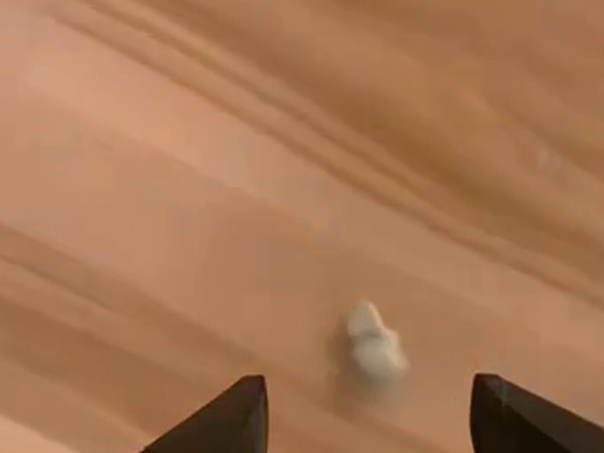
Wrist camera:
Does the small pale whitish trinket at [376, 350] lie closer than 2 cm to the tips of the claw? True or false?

false

